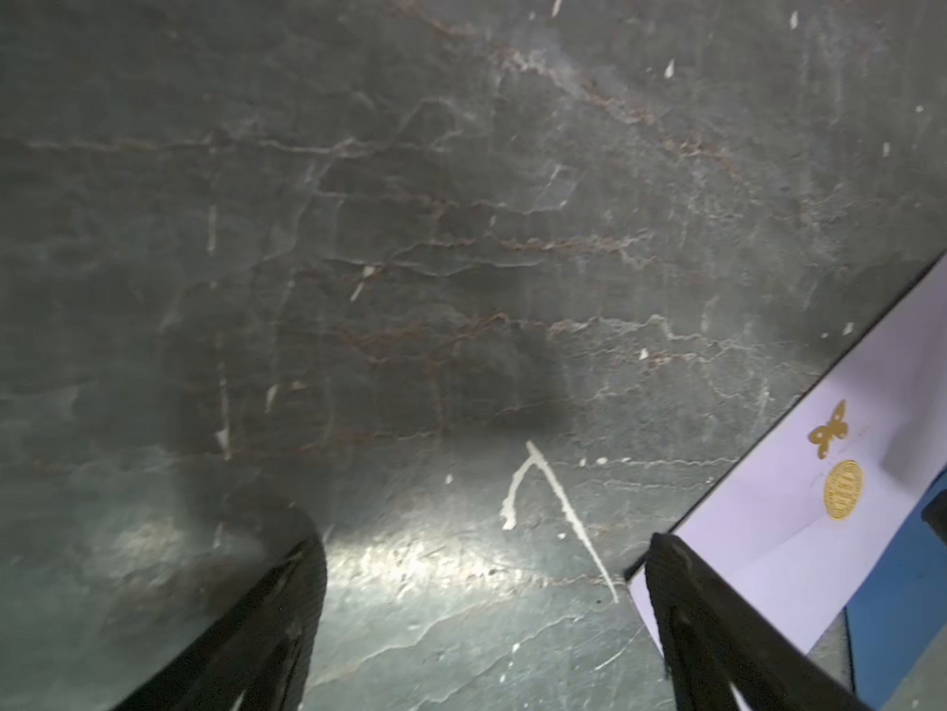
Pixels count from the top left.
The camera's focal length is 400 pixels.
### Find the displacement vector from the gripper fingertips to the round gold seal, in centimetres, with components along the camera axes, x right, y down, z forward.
(16.6, 1.1, 8.9)

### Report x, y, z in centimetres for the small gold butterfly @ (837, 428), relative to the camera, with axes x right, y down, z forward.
(15.5, 3.7, 17.6)

